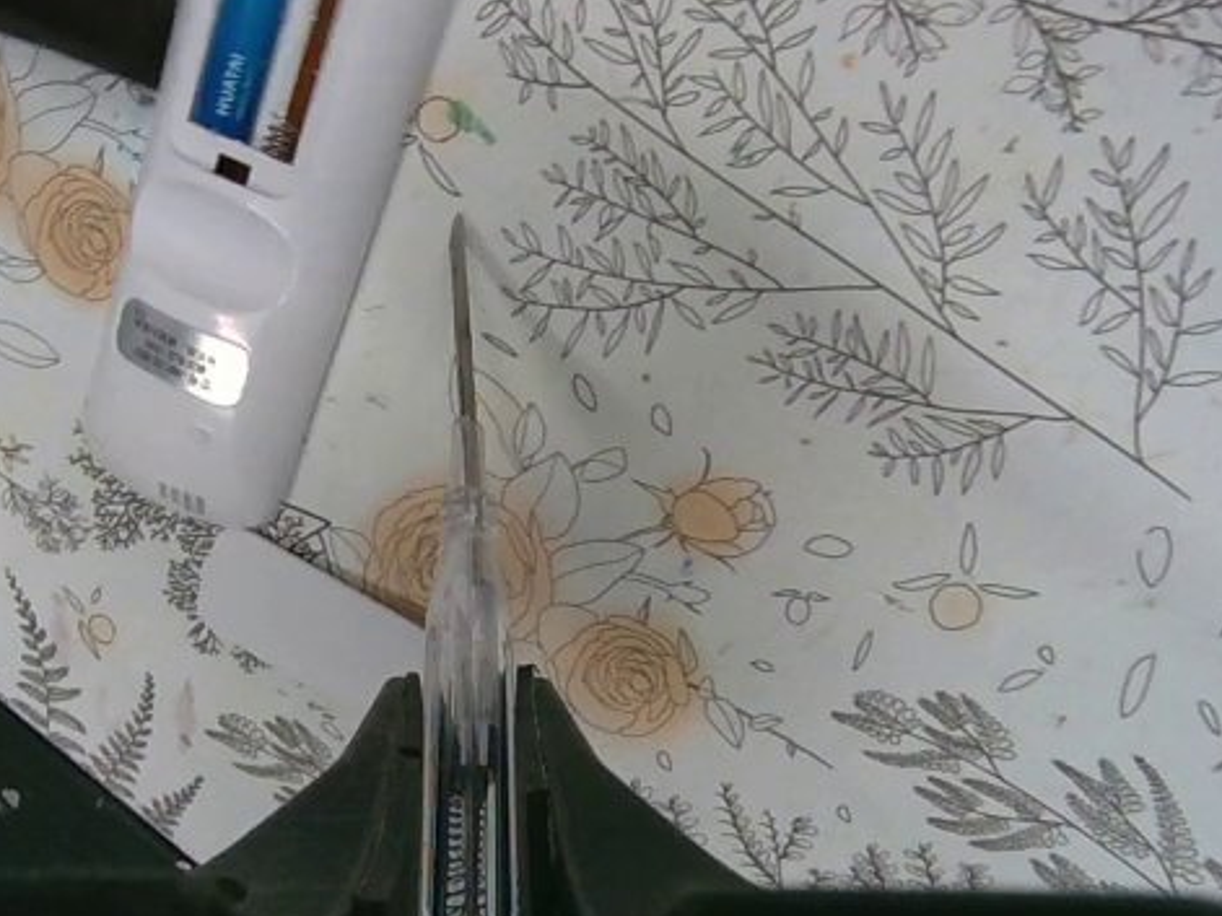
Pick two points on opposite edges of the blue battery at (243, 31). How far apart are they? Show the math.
True span: about 1.1 cm
Edges: (216, 24), (277, 40)
Span in the image = sqrt((277 - 216)^2 + (40 - 24)^2) = 63 px
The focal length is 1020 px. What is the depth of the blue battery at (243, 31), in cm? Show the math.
Distance from the camera = focal length * true span / span in the image = 1020 * 1.1 / 63 = 17.8 cm
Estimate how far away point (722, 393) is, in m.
0.19
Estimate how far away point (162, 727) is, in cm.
24.7
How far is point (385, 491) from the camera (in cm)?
21.3
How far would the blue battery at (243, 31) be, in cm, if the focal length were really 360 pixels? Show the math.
Distance from the camera = focal length * true span / span in the image = 360 * 1.1 / 63 = 6.3 cm
